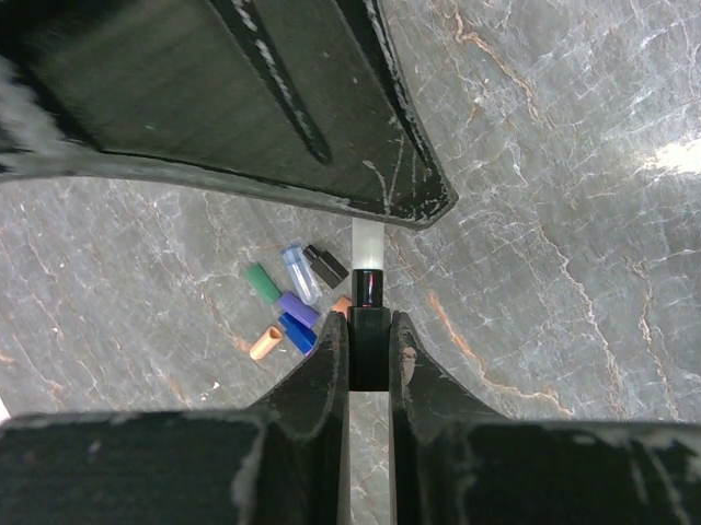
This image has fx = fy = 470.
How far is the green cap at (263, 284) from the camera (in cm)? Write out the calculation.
Actual size ≈ 3.1 cm
Edge pixels: (249, 266), (276, 300)
Apparent size = sqrt((276 - 249)^2 + (300 - 266)^2) = 43 px
Distance from the camera = focal length * actual size / apparent size = 470 * 3.1 / 43 = 33.9 cm
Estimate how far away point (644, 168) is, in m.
0.247
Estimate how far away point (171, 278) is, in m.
0.384
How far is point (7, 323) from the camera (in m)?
0.482
